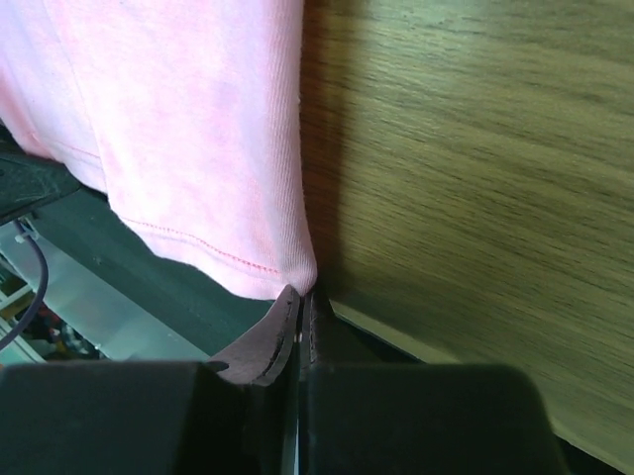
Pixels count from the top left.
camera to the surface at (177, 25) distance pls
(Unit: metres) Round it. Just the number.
0.10
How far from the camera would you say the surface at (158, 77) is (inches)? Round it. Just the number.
5
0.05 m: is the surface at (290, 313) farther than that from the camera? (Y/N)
Y
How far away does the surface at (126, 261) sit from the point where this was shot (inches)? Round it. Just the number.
11
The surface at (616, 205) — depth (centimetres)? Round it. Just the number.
7
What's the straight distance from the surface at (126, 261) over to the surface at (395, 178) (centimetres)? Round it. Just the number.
24
